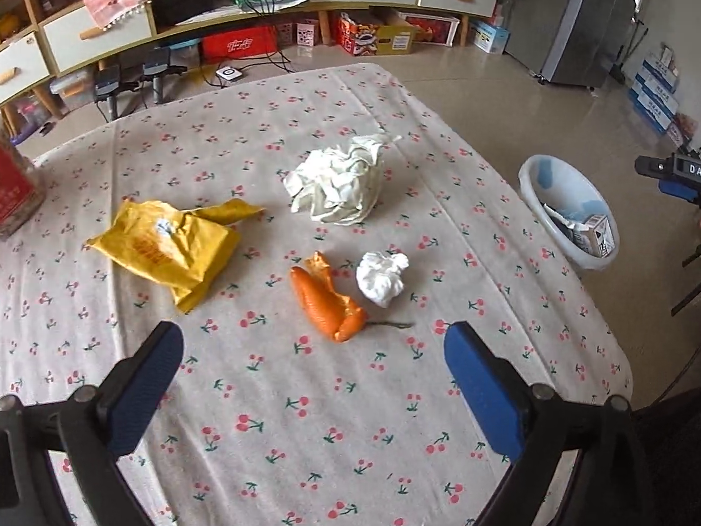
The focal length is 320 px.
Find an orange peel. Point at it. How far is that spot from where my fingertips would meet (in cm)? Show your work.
Where the fingertips would meet: at (311, 319), depth ≈ 13.1 cm
Orange peel: at (326, 301), depth ≈ 21.6 cm
Ahead = object depth - fingertip depth = 21.6 - 13.1 = 8.5 cm
Right of the fingertips ≈ 1.0 cm
Down from the fingertips ≈ 1.0 cm
Total distance = √(ahead² + right² + down²) = √(8.5² + 1.0² + 1.0²) = 8.6 cm
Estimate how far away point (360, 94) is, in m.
0.376
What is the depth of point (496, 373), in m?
0.074
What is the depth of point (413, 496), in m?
0.153
